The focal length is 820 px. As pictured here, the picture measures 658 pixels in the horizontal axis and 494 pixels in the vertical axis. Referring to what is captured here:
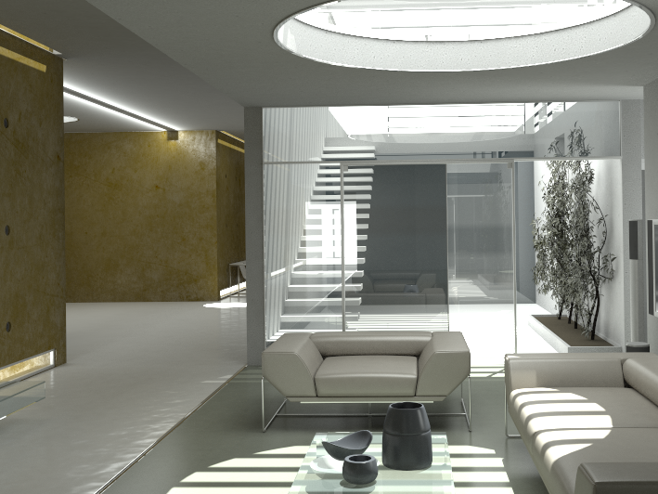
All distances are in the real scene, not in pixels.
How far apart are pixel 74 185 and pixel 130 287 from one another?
89.0 inches

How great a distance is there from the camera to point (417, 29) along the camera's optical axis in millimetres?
6312

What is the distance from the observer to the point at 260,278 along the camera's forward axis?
28.5ft

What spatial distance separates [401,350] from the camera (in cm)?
652

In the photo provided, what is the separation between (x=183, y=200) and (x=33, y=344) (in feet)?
25.8

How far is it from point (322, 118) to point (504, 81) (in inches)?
85.4

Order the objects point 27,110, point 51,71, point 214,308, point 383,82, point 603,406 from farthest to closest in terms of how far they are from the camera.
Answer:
1. point 214,308
2. point 51,71
3. point 27,110
4. point 383,82
5. point 603,406

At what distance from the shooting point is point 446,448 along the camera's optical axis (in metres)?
4.63

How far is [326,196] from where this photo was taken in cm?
858

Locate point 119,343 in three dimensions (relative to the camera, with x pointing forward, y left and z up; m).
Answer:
(10.60, 2.63, -1.20)

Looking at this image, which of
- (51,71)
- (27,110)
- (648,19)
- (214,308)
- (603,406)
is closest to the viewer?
(603,406)

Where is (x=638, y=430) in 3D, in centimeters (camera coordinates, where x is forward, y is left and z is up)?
(405, -154, -91)

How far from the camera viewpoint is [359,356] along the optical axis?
257 inches

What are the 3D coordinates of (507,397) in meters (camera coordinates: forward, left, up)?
(5.40, -1.17, -0.99)

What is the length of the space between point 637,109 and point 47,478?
6.41m

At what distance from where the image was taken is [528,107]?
27.3 feet

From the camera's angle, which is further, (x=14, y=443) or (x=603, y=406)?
(x=14, y=443)

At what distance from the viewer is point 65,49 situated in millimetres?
8596

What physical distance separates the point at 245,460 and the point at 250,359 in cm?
348

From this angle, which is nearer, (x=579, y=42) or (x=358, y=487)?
(x=358, y=487)

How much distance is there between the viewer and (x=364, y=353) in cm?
656

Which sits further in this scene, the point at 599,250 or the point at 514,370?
the point at 599,250

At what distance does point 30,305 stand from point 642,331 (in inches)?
228
